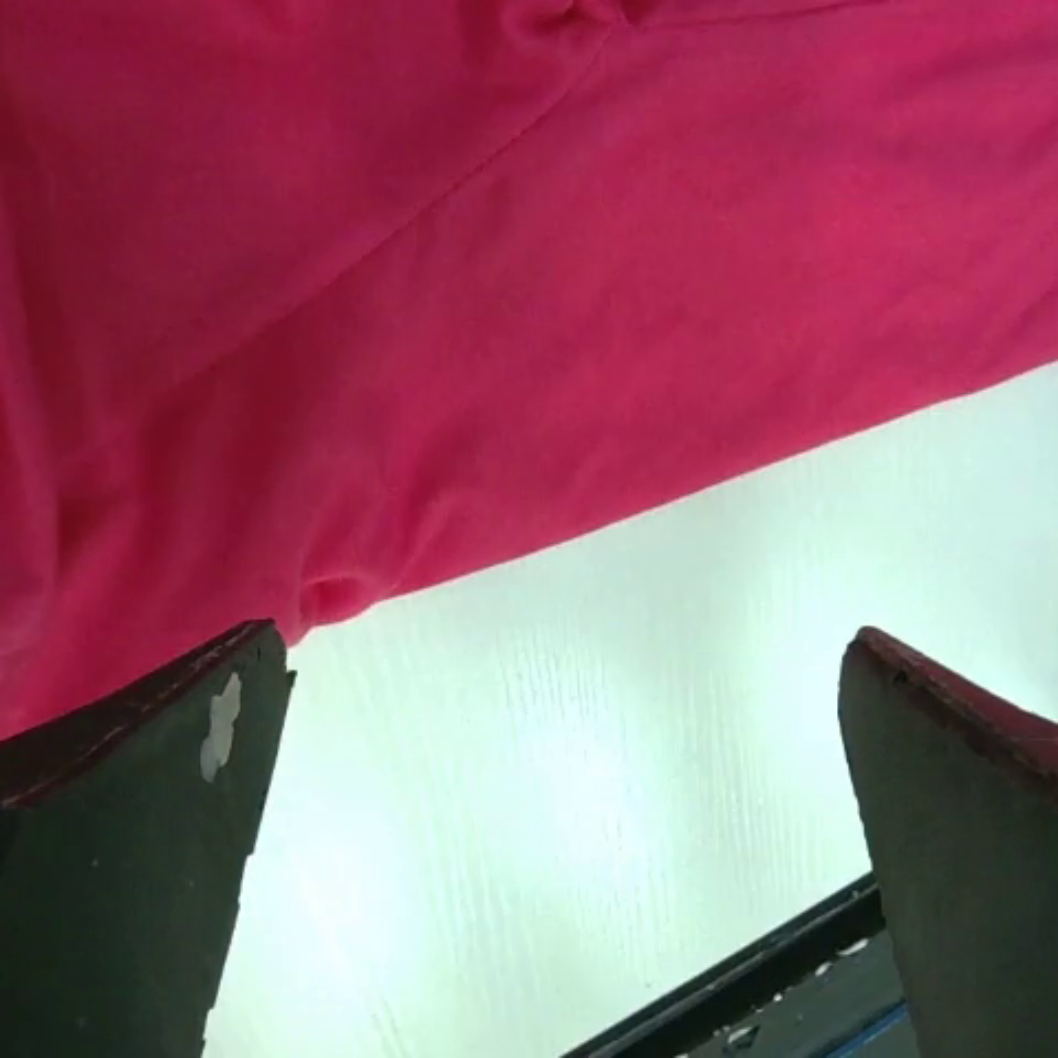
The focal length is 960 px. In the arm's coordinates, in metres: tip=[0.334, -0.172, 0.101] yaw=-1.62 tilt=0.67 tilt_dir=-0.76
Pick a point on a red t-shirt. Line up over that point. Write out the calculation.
Red t-shirt: pixel (164, 318)
Spot straight below the gripper: (393, 499)
Gap right in the picture ~ -0.043 m
Gap up in the picture ~ 0.044 m
Picture right, in the arm's axes = (cos(yaw), sin(yaw)) = (cos(-1.62), sin(-1.62)) = (-0.049, -0.999)
Picture up, in the arm's axes = (-sin(yaw), cos(yaw)) = (0.999, -0.049)
Move = gap right * picture right + gap up * picture up = -0.043 * (-0.049, -0.999) + 0.044 * (0.999, -0.049) = (0.046, 0.041) m
Target = tip + move = (0.334, -0.172) + (0.046, 0.041) = (0.380, -0.131) m
Distance to move = sqrt(0.046**2 + 0.041**2) = 0.062 m
Lined up already (within 0.02 m)? 0.062 >= 0.02, so no
